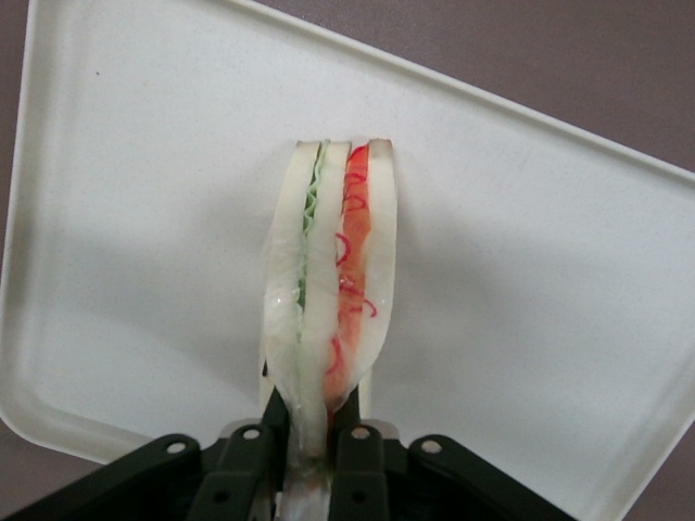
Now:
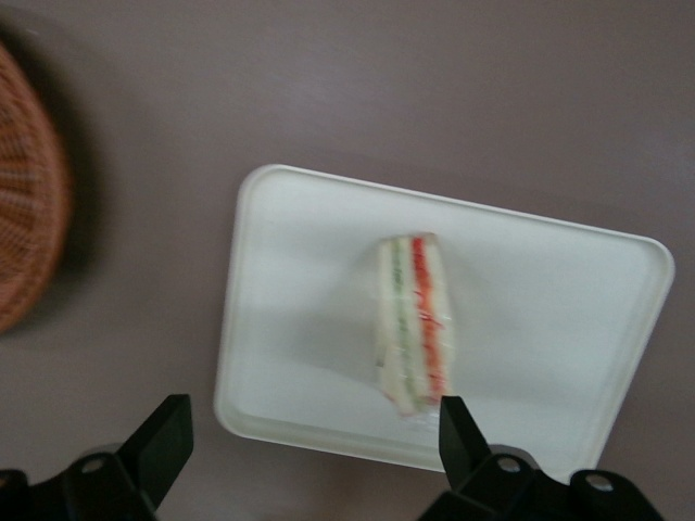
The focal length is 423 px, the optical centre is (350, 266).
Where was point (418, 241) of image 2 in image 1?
[360, 151]
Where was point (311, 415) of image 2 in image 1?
[156, 422]
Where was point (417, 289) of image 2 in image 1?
[342, 233]
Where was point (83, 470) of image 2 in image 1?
on the gripper
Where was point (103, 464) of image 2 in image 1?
on the gripper
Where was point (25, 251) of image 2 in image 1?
out of view
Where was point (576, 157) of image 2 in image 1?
[678, 30]
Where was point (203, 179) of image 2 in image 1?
out of view
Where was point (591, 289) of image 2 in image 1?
[646, 283]
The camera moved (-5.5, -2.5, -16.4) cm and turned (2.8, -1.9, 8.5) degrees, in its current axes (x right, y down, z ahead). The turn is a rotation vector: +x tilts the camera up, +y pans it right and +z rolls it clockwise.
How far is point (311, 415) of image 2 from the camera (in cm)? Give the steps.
Match in image 1: (156, 422)
Lens distortion: small
With the camera's turn undone = (156, 422) rotated by (-2.8, 1.9, -8.5) degrees = (196, 470)
Shift in x = 196 - 311 = -115 px
Pixels from centre = 196 - 350 = -154 px
Depth = (focal length * move right - pixels from centre * move ahead) / shift = (423 * (-5.5) - (-154) * (-16.4)) / (-115) = (-2326.5 - 2525.6) / (-115) = -4852.1 / (-115) = 42.2 cm
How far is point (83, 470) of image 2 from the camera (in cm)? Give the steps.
Match in image 1: it moves with the camera, so can't triangulate
Depth ~ 10.0 cm
